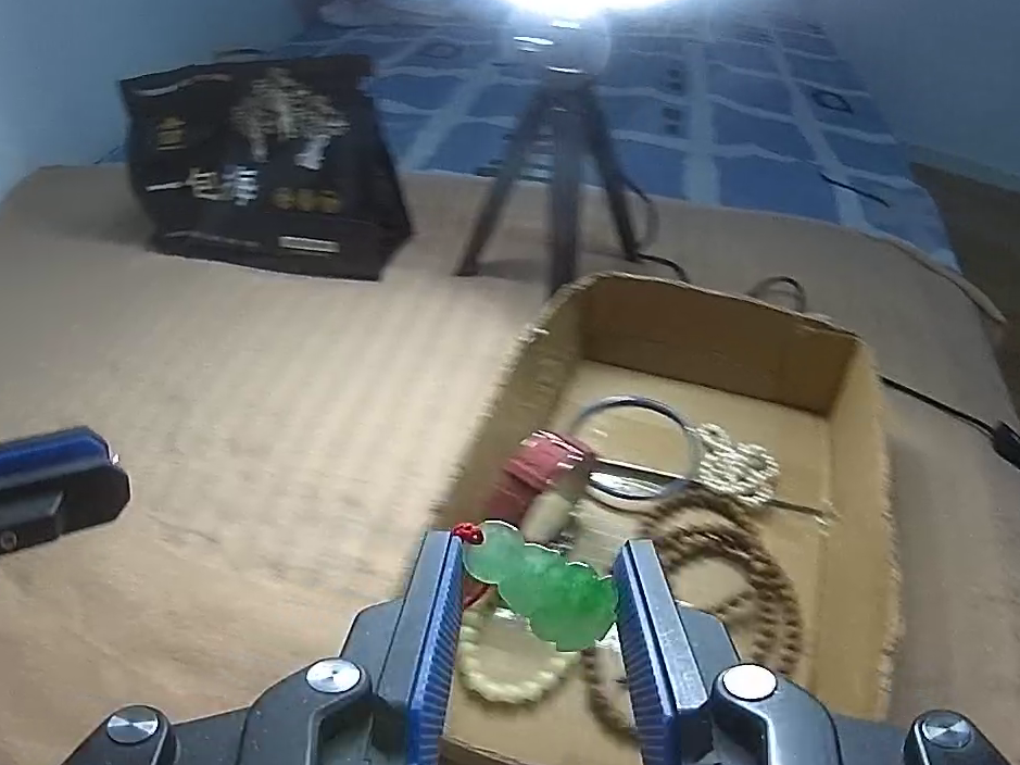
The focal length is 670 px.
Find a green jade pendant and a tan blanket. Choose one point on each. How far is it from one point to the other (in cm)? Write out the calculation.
Green jade pendant: pixel (552, 591), depth ≈ 12.2 cm
Tan blanket: pixel (286, 425), depth ≈ 36.9 cm
Offset in the image plane ≈ 14.6 cm
Depth offset = 36.9 - 12.2 = 24.7 cm
Straight-line distance = √(offset in the image plane² + depth offset²) = √(14.6² + 24.7²) = 28.7 cm
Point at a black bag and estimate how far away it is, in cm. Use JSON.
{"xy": [262, 164], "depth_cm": 44.8}
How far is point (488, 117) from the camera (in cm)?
72.7
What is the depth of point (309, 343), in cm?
42.1
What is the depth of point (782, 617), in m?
0.27
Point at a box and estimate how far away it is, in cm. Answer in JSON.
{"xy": [793, 385], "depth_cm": 36.7}
